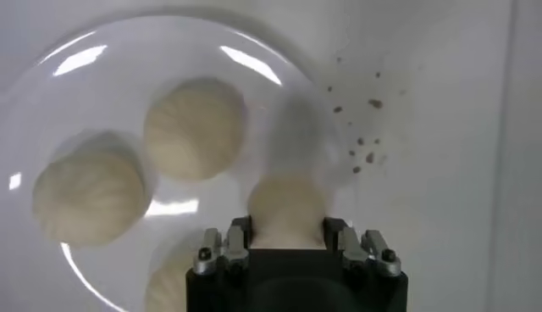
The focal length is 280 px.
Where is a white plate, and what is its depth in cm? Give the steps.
Pixel: (81, 97)
Opposite edges: (9, 216), (312, 85)
Apparent size = √((312 - 9)² + (216 - 85)²) = 330 px
Actual size ≈ 28.6 cm
Depth = focal length · actual size / apparent size = 280 · 28.6 / 330 = 24.3 cm
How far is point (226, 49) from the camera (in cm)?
24.4
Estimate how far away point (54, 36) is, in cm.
24.3
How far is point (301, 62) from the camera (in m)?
0.27
